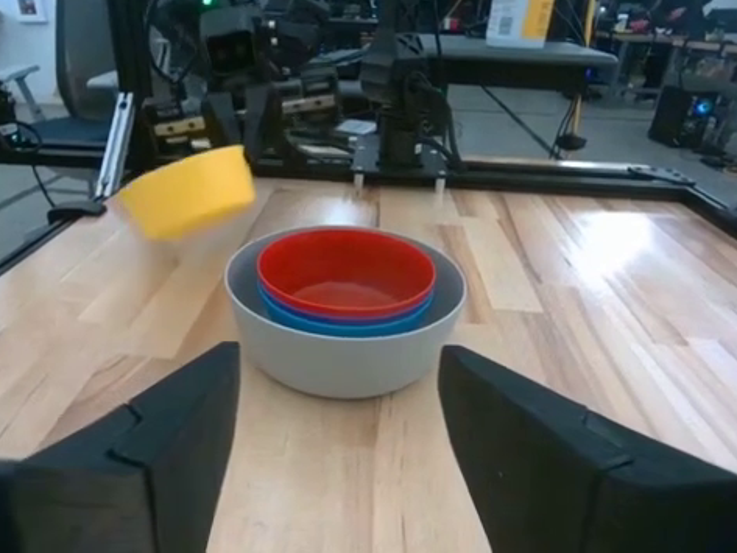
Prompt: How long is the yellow bowl at (198, 189) physically?
(A) 10 cm
(B) 5 cm
(C) 18 cm
Response: (A)

Prompt: What is the Euclidean distance between the yellow bowl at (198, 189) and the grey bowl at (332, 366)?
(A) 73 cm
(B) 9 cm
(C) 18 cm
(D) 36 cm
Response: (C)

Prompt: Width of the yellow bowl at (198, 189) greater than 9.3 cm?
(A) Yes
(B) No
Response: (B)

Prompt: How far off is the yellow bowl at (198, 189) from whoever took this picture?
(A) 27 cm
(B) 38 cm
Response: (B)

